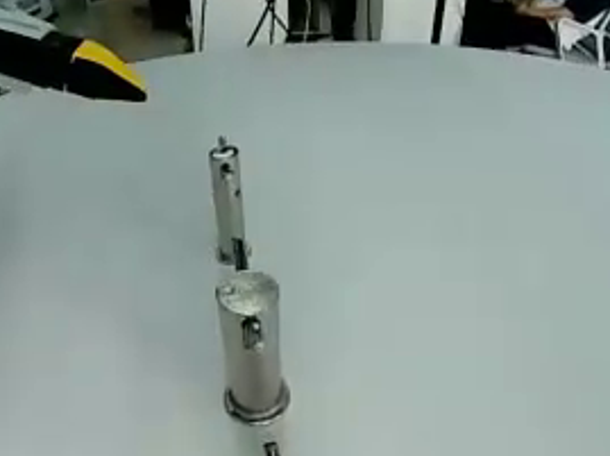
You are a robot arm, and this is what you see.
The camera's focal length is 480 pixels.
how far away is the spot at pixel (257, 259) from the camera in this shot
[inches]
I'd say 10.0 inches.
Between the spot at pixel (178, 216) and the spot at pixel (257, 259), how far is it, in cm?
That's roughly 6.4 centimeters.
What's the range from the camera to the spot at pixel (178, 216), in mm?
Estimated at 283 millimeters.
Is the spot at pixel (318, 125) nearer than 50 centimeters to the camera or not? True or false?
true
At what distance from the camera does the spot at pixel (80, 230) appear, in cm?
Approximately 27.4 centimeters.
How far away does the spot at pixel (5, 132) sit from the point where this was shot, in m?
The camera is 0.400 meters from the spot at pixel (5, 132).
